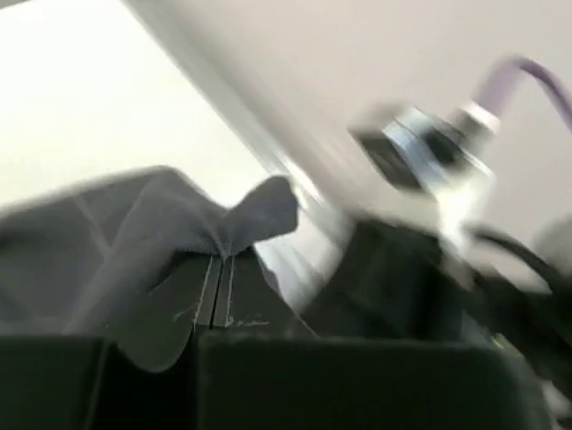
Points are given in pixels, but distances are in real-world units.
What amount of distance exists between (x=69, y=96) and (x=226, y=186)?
0.242 metres

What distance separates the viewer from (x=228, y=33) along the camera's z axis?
2.755ft

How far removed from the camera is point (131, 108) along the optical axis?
0.741 metres

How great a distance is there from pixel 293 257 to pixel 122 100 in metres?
0.320

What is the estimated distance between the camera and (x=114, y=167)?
27.20 inches

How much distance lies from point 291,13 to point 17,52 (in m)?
0.372

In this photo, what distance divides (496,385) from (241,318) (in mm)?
58

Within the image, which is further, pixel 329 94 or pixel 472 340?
pixel 329 94

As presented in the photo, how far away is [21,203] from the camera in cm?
61.5

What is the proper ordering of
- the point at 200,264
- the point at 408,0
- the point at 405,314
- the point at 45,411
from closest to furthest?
the point at 45,411
the point at 200,264
the point at 405,314
the point at 408,0

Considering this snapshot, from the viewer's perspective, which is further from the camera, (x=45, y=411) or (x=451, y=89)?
(x=451, y=89)

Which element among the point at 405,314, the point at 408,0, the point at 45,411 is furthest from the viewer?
the point at 408,0

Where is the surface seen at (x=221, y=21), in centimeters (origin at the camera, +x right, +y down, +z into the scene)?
(-10.0, -30.0, 83.8)

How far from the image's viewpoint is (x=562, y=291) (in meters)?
0.260

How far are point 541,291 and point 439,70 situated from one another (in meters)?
0.450

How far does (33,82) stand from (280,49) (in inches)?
13.60

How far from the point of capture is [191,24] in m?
0.870

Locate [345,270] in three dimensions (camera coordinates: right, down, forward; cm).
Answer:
(2.8, 2.6, 26.9)

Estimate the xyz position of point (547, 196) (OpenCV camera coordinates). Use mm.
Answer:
(306, -23, 669)

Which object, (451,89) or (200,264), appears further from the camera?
(451,89)

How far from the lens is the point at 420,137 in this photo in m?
0.264

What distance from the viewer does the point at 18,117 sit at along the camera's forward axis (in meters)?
0.655

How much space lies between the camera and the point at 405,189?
289 millimetres
